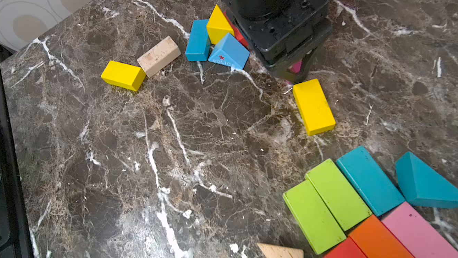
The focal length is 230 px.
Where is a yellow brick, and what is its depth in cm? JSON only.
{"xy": [308, 93], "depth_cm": 26.7}
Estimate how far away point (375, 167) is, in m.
0.225
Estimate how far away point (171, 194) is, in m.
0.275
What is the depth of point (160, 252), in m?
0.254
